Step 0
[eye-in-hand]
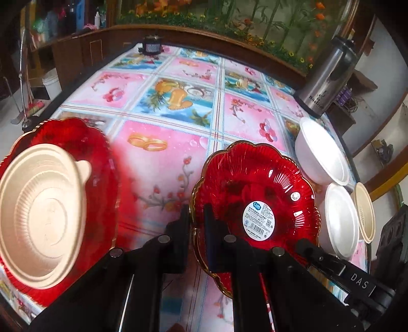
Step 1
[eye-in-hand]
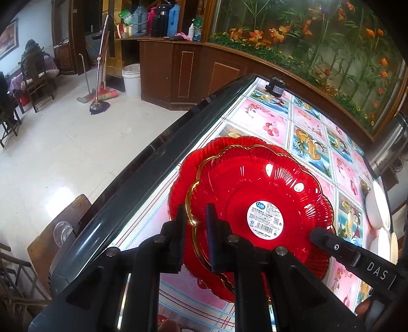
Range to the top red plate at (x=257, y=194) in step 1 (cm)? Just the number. 15.8
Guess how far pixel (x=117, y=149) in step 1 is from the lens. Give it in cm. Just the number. 116.5
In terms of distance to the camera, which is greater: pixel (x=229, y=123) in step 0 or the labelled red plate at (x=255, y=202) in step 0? pixel (x=229, y=123) in step 0
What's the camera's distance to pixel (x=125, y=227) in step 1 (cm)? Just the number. 15.5
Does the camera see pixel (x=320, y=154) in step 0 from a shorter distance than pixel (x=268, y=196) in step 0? no
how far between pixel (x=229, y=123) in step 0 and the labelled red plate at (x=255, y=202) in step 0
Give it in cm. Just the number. 14.5
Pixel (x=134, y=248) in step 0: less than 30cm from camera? yes
